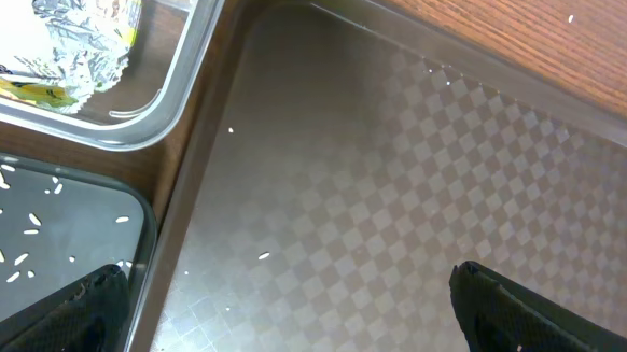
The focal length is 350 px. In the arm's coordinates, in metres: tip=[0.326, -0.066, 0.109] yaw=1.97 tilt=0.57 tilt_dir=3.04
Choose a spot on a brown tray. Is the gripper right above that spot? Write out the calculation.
Brown tray: pixel (393, 159)
Going straight down, the gripper lands at: (226, 222)
Offset right in the picture ≈ 0.111 m
Offset up in the picture ≈ 0.040 m
Picture right, in the arm's axes = (cos(yaw), sin(yaw)) = (cos(1.97), sin(1.97)) = (-0.389, 0.921)
Picture up, in the arm's axes = (-sin(yaw), cos(yaw)) = (-0.921, -0.389)
Move = offset right * picture right + offset up * picture up = 0.111 * (-0.389, 0.921) + 0.040 * (-0.921, -0.389) = (-0.080, 0.087) m
Goal = tip + move = (0.326, -0.066) + (-0.080, 0.087) = (0.246, 0.021) m
Length of the move = sqrt((-0.080)^2 + 0.087^2) = 0.118 m
Lined up (within 0.02 m)? 0.118 >= 0.02, so no
